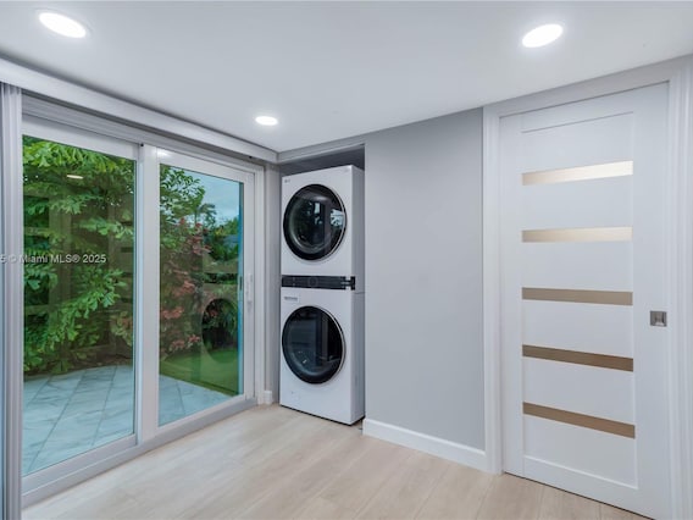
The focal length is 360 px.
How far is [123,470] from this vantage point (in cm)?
220

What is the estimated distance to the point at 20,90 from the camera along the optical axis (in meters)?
1.75

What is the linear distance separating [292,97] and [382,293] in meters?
1.46

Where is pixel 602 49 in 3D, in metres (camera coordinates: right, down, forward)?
(1.17, -0.96, 1.69)

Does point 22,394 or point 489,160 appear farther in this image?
point 489,160

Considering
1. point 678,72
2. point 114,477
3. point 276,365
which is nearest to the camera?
point 678,72

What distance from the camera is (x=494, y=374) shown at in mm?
2221

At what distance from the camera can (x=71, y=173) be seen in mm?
2104

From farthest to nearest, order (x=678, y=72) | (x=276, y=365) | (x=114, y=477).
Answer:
(x=276, y=365) → (x=114, y=477) → (x=678, y=72)

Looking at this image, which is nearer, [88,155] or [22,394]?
[22,394]

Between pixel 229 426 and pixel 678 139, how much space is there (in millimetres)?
3295

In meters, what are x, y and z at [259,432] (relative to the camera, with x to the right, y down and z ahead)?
(-0.65, 1.29, 2.71)

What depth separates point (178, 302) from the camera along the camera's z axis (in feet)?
8.75

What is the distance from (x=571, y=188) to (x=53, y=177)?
9.58ft

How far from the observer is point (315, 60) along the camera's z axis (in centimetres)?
174

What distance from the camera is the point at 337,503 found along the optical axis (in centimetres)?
194

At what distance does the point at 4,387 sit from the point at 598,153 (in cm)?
321

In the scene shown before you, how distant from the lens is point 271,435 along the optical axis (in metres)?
2.68

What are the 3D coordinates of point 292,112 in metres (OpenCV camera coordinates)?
(-0.35, -0.96, 2.37)

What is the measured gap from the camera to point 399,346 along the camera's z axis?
2614mm

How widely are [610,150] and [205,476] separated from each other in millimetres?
2930

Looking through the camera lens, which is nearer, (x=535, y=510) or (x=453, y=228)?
(x=535, y=510)

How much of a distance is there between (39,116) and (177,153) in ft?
2.65
